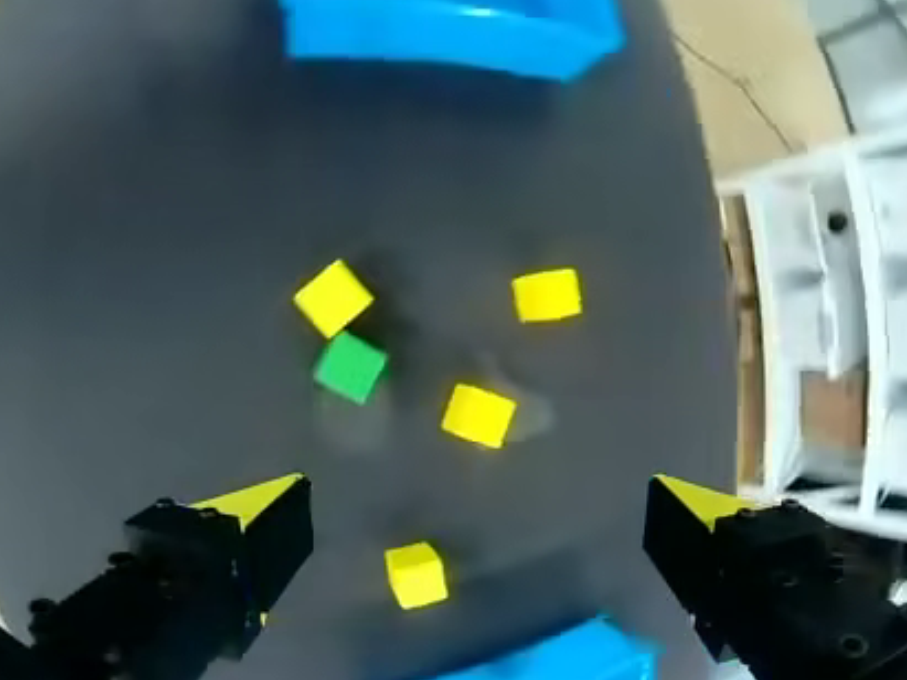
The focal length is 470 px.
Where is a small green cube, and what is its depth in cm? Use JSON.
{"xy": [351, 367], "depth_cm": 24.2}
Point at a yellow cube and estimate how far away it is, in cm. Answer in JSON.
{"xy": [332, 301], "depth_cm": 23.7}
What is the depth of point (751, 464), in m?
1.427
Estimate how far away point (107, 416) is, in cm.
20.4
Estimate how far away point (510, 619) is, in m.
0.299
